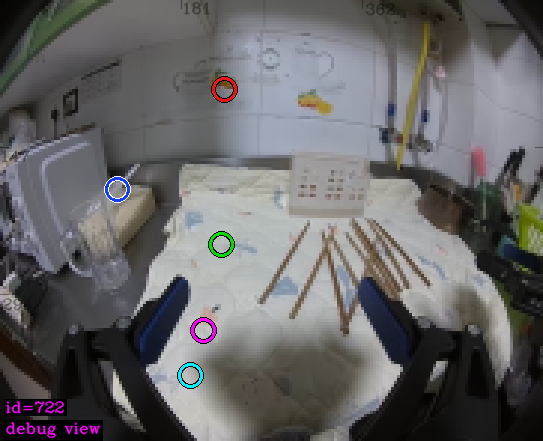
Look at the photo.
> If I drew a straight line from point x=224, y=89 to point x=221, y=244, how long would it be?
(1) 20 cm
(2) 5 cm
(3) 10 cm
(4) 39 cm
4
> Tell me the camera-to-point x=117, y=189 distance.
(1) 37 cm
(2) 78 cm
1
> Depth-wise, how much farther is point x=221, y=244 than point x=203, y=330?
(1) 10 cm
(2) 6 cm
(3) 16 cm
3
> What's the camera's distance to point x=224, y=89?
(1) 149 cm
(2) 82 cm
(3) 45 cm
3
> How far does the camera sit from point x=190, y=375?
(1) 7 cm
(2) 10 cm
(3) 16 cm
3
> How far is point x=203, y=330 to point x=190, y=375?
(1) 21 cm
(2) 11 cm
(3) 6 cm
3
